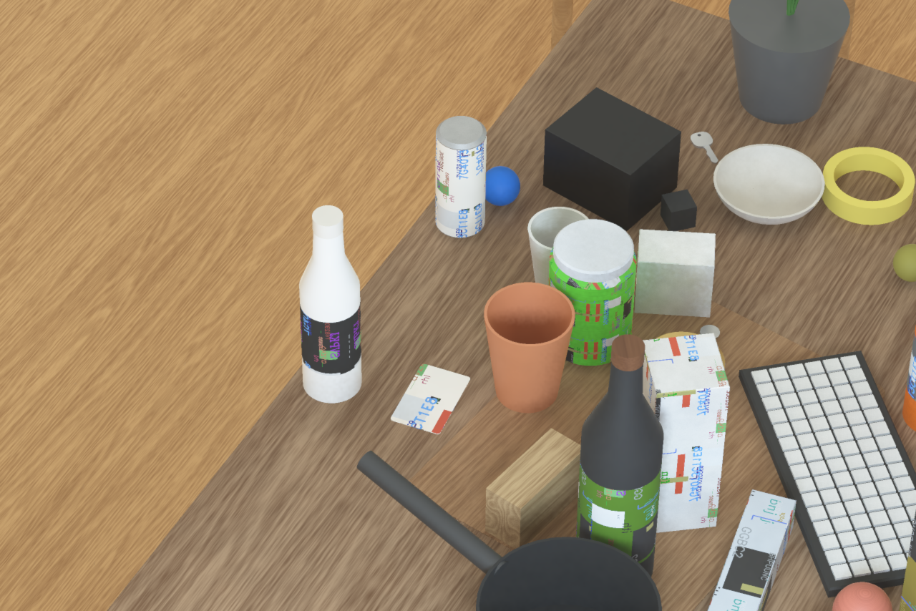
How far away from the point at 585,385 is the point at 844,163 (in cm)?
43.4

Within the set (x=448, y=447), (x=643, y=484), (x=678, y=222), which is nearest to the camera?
(x=643, y=484)

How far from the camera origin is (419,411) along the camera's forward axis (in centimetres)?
318.1

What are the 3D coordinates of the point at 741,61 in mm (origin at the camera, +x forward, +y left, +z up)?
(3458, -311, 267)

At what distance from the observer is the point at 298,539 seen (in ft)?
10.033

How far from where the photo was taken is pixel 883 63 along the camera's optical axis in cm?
457.7

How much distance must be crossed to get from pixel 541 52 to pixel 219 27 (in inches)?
18.68

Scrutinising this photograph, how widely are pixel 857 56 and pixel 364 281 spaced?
33.62 inches

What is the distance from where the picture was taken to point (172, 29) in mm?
4618

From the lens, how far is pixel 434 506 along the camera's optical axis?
2.943 meters

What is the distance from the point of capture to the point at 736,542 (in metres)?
3.006

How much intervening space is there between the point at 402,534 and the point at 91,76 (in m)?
1.647

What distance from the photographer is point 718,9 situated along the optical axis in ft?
15.294

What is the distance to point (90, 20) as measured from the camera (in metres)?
4.632

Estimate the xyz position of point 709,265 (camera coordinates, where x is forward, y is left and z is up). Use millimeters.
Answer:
(3228, -258, 41)

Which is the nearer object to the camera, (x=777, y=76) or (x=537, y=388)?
(x=537, y=388)

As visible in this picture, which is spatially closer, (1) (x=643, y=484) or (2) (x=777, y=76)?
(1) (x=643, y=484)
